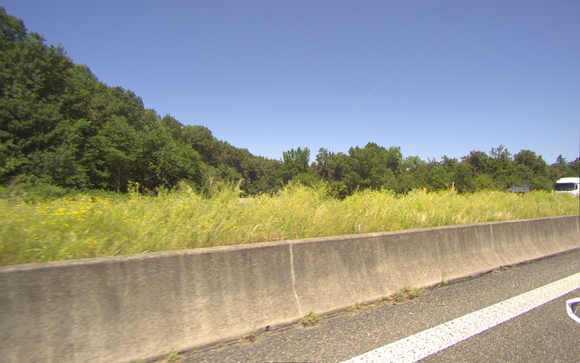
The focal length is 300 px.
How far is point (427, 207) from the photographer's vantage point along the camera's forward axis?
17.0 feet

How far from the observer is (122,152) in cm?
4257

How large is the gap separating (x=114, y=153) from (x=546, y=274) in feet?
155

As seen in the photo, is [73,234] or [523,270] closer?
[73,234]

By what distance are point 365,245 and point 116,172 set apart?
51.0 m

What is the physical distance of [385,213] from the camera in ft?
16.8

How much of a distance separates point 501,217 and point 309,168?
59.5m

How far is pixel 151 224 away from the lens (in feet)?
11.0

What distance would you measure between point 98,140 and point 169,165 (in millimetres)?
9938

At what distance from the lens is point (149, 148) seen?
47.4 meters

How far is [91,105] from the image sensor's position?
50.0m

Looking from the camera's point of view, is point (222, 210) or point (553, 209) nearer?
point (222, 210)

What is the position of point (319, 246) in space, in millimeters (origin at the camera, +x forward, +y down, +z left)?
(3558, 717, -324)

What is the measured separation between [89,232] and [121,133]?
4771cm

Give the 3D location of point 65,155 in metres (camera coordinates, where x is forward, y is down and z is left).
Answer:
(30.56, -2.76, 23.28)

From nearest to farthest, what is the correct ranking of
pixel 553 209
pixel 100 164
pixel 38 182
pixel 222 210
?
pixel 222 210 < pixel 553 209 < pixel 38 182 < pixel 100 164

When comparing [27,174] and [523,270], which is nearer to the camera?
[523,270]

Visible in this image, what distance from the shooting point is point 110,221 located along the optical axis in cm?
327

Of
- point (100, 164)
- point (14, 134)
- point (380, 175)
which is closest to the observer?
point (14, 134)

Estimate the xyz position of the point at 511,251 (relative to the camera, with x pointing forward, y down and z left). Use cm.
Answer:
(591, 129, -436)

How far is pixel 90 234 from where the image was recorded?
10.1ft

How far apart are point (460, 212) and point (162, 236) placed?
17.6 feet

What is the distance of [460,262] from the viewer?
4.94 m
